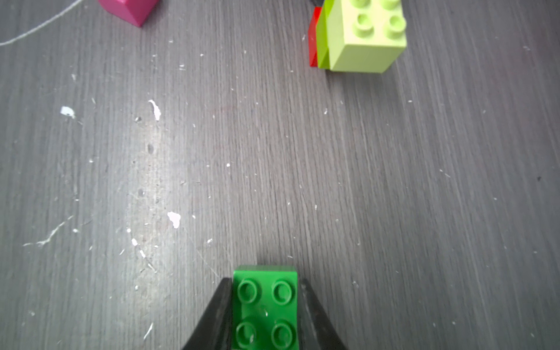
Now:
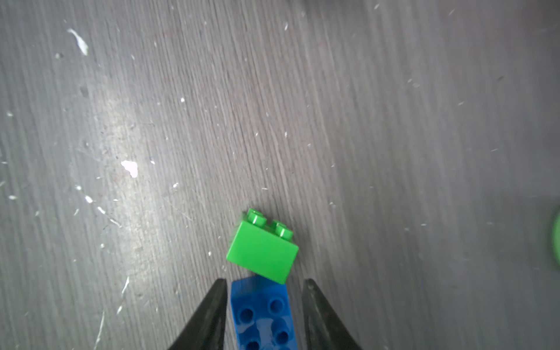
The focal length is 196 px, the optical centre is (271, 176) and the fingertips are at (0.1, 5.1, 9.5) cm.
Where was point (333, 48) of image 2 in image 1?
[367, 134]
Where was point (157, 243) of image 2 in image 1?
[184, 294]
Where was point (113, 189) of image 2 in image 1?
[156, 236]
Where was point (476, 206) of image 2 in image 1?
[516, 312]
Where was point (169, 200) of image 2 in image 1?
[201, 254]
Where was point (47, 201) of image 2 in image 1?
[101, 238]
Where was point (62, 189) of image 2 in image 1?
[115, 229]
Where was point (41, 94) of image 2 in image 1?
[118, 148]
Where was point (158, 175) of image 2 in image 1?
[196, 229]
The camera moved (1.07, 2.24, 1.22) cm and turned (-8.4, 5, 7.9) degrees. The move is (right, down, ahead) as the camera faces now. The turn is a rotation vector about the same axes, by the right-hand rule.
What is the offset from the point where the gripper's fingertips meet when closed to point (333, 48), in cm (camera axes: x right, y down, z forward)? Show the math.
Match in image 1: (367, 134)
Lens distortion: small, but non-square pixels can throw off triangulation
Depth ≈ 13.8 cm
Right of the camera ≈ 4.4 cm
Down from the camera ≈ -8.4 cm
Offset = (right, down, depth) − fingertips = (4.4, -8.4, 13.8) − (0.1, 5.1, 9.5) = (4.3, -13.5, 4.3) cm
Would the fingertips close on that exact spot? no
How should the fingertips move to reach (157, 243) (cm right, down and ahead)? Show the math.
Match in image 1: (184, 294)
Lens distortion: small, but non-square pixels can throw off triangulation
Depth ≈ 12.0 cm
Right of the camera ≈ -7.0 cm
Down from the camera ≈ 3.9 cm
Offset = (right, down, depth) − fingertips = (-7.0, 3.9, 12.0) − (0.1, 5.1, 9.5) = (-7.1, -1.2, 2.5) cm
Would the fingertips close on that exact spot? no
